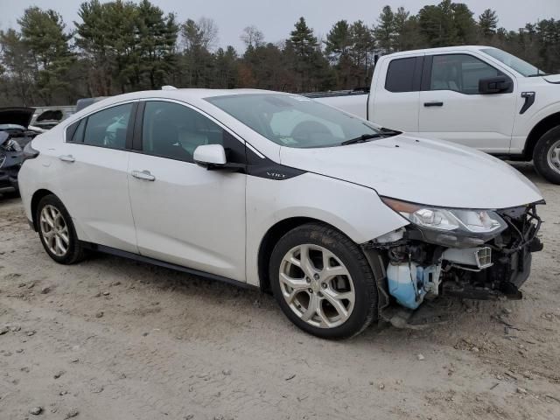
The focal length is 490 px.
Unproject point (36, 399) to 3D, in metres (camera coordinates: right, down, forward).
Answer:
(-1.32, 1.03, 2.66)

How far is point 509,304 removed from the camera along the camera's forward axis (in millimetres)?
3402

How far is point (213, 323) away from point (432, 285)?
1.52 m

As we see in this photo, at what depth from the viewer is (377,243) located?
8.83 ft

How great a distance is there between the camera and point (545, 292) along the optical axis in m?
3.56

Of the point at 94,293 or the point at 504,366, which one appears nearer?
the point at 504,366

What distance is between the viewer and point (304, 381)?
268cm

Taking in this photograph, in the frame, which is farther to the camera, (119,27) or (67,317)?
(119,27)

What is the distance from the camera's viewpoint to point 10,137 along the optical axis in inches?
344

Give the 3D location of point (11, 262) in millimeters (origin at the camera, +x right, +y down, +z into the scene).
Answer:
(-2695, 532, 4926)

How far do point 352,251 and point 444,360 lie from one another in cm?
82

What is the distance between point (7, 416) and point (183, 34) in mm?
63928

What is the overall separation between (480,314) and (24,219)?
612 cm

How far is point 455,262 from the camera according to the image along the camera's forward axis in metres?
2.72

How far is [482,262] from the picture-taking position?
2.70m

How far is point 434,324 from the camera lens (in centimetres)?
318

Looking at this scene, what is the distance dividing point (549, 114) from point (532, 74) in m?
0.76

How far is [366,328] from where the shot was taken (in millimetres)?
3154

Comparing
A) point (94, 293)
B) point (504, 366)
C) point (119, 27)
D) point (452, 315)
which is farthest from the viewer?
point (119, 27)

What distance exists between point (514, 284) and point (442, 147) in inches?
49.2

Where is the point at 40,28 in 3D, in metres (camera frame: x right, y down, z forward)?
(-25.95, -19.69, 53.16)

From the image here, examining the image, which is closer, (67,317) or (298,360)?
(298,360)

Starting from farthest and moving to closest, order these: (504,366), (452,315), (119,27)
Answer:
(119,27) > (452,315) > (504,366)
